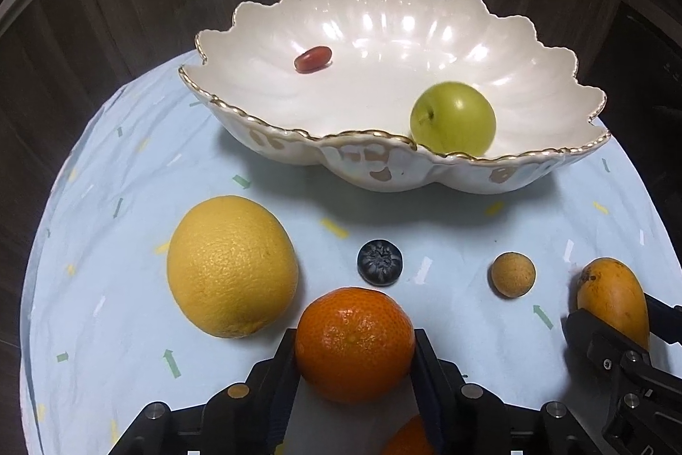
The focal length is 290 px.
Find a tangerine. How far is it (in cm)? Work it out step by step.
Pixel: (353, 341)
Opposite edges: (294, 345), (414, 345)
Apparent size = 414 - 294 = 120 px
Actual size ≈ 4.2 cm
Depth = focal length × actual size / apparent size = 290 × 4.2 / 120 = 10.2 cm
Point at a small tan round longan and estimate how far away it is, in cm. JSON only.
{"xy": [512, 272], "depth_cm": 12.3}
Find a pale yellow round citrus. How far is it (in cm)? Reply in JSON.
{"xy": [232, 262], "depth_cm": 9.4}
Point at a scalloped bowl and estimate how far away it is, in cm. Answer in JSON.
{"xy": [404, 38], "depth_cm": 22.1}
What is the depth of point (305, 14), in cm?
19.6
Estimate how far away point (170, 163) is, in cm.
17.0
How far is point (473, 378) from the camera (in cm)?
11.9
